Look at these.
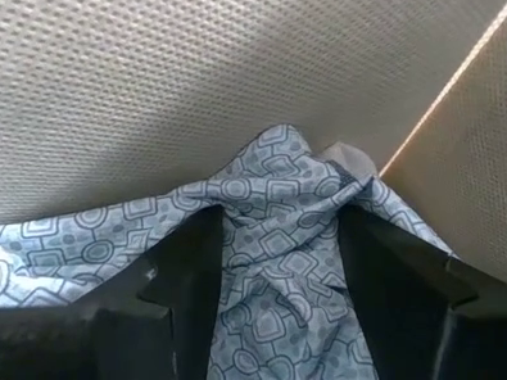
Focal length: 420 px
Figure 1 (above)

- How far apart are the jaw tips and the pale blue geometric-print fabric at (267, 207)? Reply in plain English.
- The gap from the gripper tips to the pale blue geometric-print fabric at (267, 207) is around 9mm.
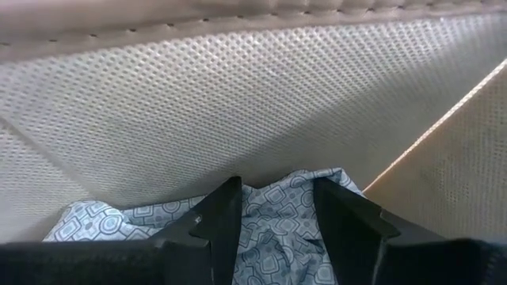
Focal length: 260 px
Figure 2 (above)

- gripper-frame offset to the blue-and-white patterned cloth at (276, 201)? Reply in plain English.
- In the tool frame, the blue-and-white patterned cloth at (276, 201) is offset from the fingertips by 1mm to the left, 8mm down and 1mm forward.
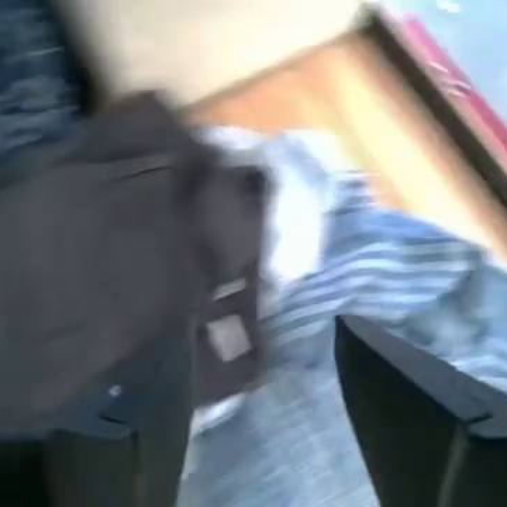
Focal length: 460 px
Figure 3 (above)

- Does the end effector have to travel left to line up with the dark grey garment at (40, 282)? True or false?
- True.
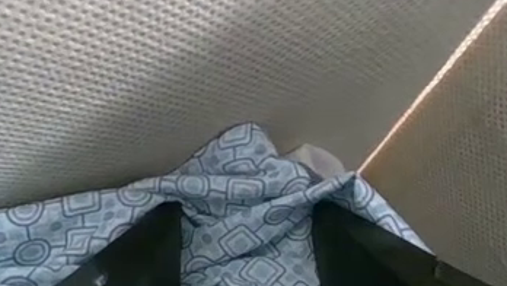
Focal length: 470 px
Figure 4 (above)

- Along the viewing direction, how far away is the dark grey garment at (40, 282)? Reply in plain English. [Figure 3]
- The camera is separated from the dark grey garment at (40, 282) by 320mm.
